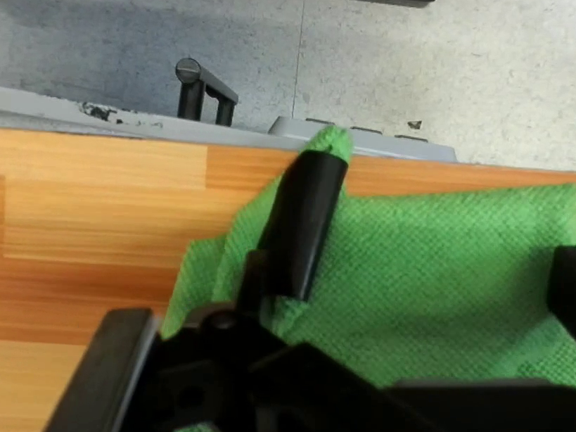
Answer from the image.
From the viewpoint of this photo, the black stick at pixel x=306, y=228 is 15.8 cm away.
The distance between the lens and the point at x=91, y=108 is 20.5 cm.
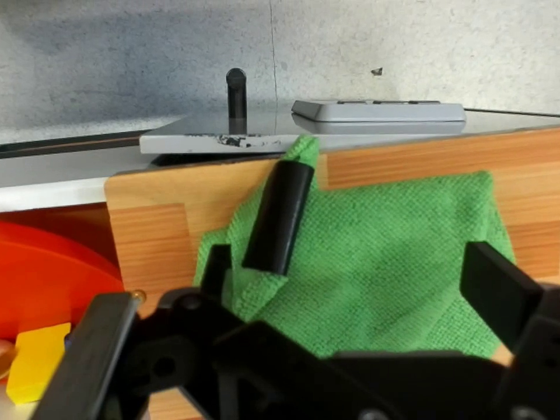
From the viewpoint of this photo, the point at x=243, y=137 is 21.9 cm away.
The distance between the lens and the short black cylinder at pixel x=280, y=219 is 19.3 cm.
